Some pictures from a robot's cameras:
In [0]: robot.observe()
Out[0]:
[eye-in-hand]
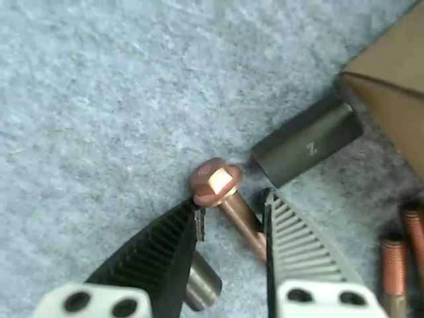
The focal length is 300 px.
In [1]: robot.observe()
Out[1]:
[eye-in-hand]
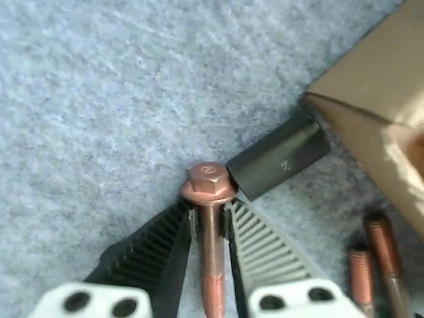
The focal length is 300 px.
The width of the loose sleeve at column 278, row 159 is 2 centimeters.
